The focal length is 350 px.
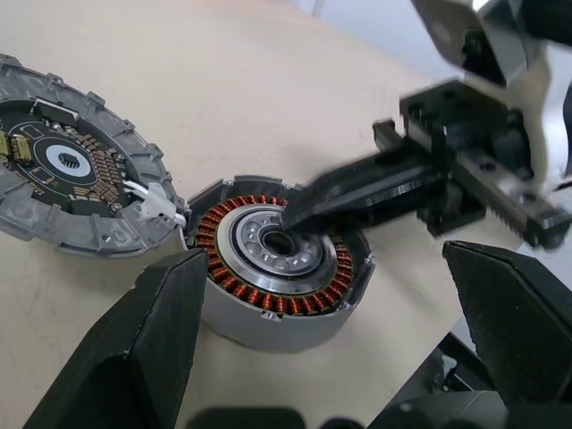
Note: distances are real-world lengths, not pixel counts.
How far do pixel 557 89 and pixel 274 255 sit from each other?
0.387 feet

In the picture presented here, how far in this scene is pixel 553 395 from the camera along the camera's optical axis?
2.53 inches

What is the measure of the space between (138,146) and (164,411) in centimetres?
11.5

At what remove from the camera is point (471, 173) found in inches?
4.98

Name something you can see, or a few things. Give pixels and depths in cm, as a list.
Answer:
- motor housing (278, 259): 14.4 cm
- lid (67, 174): 12.2 cm

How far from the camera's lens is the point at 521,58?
0.115 metres

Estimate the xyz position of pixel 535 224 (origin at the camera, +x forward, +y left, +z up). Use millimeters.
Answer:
(108, -76, -3)

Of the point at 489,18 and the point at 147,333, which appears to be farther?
the point at 489,18

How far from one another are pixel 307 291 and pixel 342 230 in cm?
3.4

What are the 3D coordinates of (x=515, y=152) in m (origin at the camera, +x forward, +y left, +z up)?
(0.138, -0.089, 0.025)

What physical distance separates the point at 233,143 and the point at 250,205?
0.102 metres

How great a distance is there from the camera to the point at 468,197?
6.10 inches

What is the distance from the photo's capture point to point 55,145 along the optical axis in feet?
0.414

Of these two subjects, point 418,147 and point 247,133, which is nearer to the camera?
point 418,147

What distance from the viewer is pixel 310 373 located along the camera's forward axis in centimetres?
14.6

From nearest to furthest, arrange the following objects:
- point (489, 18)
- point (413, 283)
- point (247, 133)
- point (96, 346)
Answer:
1. point (96, 346)
2. point (489, 18)
3. point (413, 283)
4. point (247, 133)

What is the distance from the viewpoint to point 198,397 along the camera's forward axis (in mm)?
125

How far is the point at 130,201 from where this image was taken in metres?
0.136
